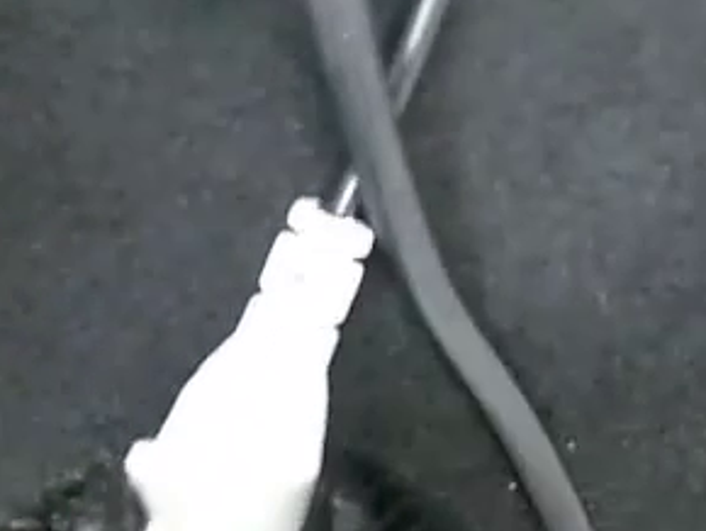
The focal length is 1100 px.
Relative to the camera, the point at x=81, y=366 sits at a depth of 4.9 inches.
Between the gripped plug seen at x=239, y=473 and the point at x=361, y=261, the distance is 1.0 inches.
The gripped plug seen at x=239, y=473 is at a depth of 4.6 inches.
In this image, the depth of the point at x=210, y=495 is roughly 4.7 inches.
